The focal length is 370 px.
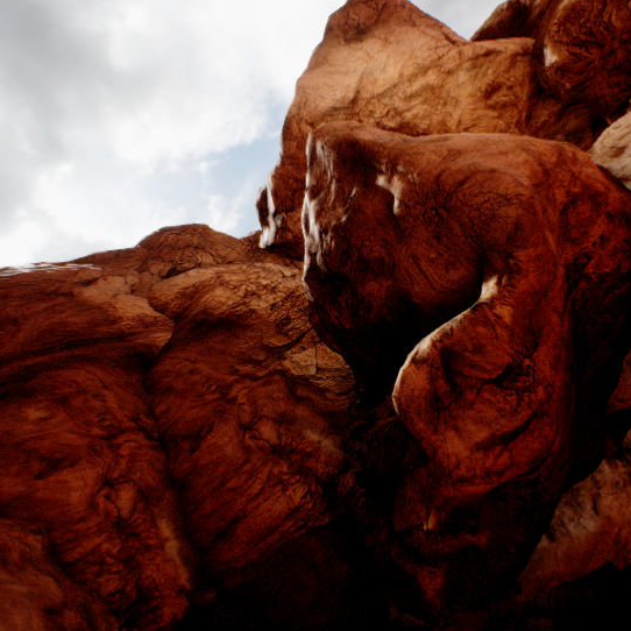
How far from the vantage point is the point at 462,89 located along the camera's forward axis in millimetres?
20499

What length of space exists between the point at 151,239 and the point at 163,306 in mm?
12903

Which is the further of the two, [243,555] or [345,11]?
[345,11]

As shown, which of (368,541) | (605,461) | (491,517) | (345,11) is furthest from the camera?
(345,11)

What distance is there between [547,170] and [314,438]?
1156cm

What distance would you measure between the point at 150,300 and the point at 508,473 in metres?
17.2

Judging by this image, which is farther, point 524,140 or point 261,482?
point 261,482

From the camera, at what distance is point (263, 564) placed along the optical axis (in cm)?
1287

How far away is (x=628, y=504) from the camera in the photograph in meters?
10.4

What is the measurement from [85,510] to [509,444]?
12.1 m

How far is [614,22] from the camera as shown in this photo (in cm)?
1711

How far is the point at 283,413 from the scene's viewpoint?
49.1 feet

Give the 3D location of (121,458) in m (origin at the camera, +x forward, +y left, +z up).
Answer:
(12.94, 6.55, -4.82)

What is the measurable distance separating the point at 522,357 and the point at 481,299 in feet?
4.79

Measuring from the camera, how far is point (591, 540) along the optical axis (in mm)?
10326

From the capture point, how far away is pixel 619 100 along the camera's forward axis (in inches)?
743

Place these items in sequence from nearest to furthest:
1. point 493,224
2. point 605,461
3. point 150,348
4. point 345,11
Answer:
point 493,224
point 605,461
point 150,348
point 345,11

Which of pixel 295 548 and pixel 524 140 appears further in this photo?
pixel 295 548

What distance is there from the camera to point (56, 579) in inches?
379

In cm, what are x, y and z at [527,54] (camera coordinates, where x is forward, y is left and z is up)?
(2117, -1247, 1533)

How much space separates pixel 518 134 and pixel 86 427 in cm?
2487

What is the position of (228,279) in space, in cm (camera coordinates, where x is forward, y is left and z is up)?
(1966, 452, 187)

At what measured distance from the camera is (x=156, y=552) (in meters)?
12.2
